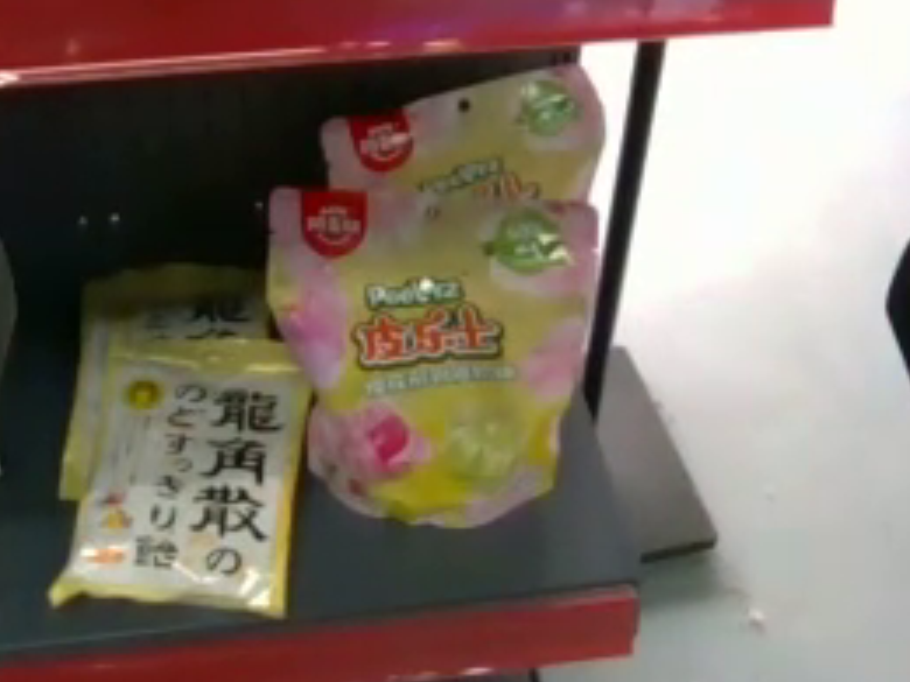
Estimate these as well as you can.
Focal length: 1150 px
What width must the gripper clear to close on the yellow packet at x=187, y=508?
approximately 11.8 centimetres
